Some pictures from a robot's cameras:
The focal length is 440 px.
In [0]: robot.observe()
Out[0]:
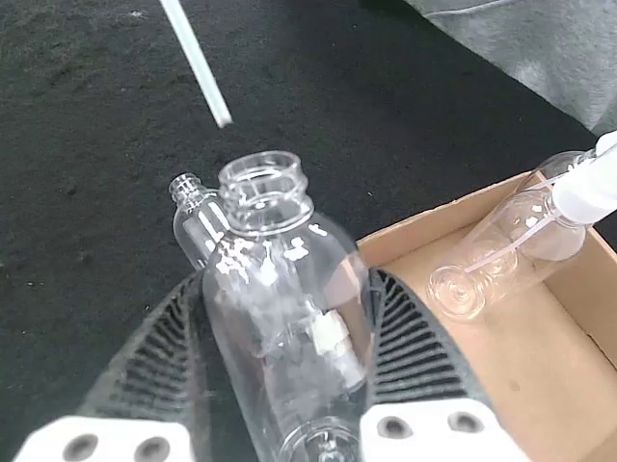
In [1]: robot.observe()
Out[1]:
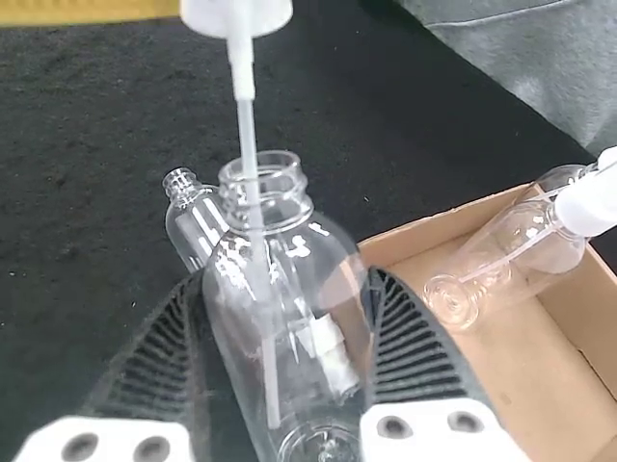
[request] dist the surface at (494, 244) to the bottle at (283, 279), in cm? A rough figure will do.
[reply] 15
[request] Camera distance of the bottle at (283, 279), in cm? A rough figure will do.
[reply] 12
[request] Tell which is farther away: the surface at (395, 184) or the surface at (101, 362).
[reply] surface at (395, 184)
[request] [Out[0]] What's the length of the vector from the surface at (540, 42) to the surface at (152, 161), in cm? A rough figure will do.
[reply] 32
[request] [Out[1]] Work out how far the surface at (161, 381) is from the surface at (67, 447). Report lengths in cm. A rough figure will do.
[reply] 2
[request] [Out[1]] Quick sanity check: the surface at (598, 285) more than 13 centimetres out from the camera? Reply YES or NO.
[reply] YES
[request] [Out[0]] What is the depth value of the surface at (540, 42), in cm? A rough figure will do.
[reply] 36
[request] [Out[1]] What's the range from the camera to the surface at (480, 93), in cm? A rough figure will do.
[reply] 39
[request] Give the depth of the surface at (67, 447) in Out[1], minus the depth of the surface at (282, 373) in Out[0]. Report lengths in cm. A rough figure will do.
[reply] -5
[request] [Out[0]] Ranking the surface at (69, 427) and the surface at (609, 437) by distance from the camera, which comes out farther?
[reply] surface at (609, 437)
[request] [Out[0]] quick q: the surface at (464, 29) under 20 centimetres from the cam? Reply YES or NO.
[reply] NO
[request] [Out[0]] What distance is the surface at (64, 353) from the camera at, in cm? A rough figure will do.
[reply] 22
